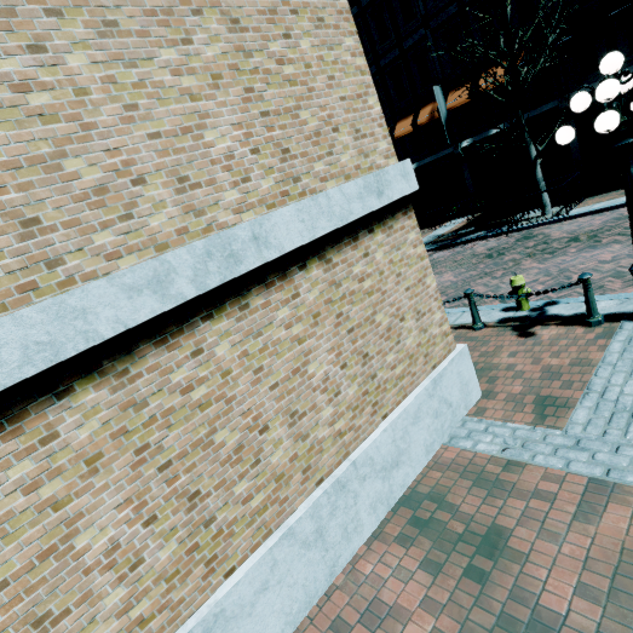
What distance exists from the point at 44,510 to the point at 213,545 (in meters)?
1.33

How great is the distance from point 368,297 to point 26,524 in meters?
3.62

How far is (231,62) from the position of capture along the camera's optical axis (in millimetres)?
3583

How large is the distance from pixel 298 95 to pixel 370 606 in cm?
498

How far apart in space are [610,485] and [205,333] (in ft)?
13.3

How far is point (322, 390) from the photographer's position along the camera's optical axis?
3996 millimetres

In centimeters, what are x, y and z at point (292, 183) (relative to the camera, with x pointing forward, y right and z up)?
(393, -25, 131)

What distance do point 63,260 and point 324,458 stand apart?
9.55 ft

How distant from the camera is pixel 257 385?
11.5 feet

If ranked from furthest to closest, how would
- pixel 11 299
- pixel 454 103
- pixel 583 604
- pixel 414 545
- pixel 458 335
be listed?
pixel 454 103 > pixel 458 335 > pixel 414 545 > pixel 583 604 > pixel 11 299

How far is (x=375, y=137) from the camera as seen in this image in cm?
478

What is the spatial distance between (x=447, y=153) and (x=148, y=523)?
23246 mm

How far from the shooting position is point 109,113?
2892mm

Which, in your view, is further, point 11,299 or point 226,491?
point 226,491

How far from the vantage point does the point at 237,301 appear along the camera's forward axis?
11.3 feet

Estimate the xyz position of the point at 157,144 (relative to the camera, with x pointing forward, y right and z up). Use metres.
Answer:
(3.10, -1.25, 1.34)

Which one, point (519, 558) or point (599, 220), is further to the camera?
point (599, 220)

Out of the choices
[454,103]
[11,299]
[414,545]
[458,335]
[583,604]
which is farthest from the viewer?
[454,103]

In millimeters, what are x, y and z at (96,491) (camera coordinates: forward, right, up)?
(2626, -1552, -1237)

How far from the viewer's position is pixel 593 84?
16.7 meters

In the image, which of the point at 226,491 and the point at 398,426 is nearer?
the point at 226,491

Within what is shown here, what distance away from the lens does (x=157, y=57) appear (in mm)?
3156

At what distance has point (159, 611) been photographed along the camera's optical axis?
2.82m
